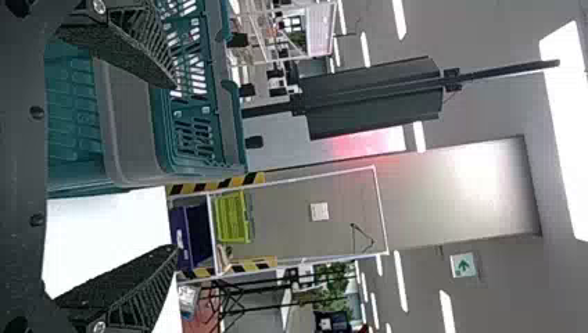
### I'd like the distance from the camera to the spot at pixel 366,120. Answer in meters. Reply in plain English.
I'd estimate 1.58 m.

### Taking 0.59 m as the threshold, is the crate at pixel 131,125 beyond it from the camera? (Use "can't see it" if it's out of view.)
No.

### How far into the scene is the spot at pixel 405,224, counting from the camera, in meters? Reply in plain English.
Roughly 2.15 m from the viewpoint.

